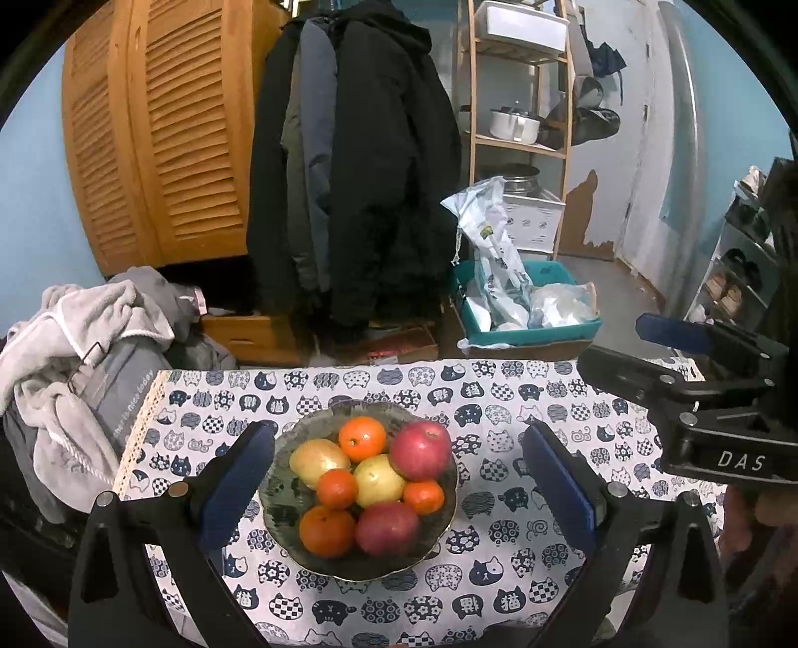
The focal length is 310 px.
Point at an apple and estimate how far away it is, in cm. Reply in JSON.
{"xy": [419, 453], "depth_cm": 30.4}
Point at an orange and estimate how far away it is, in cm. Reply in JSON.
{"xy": [325, 530], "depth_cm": 27.7}
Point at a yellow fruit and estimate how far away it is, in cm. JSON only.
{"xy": [314, 457], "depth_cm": 34.0}
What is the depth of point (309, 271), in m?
0.644
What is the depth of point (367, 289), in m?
0.650
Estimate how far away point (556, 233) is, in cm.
78.5
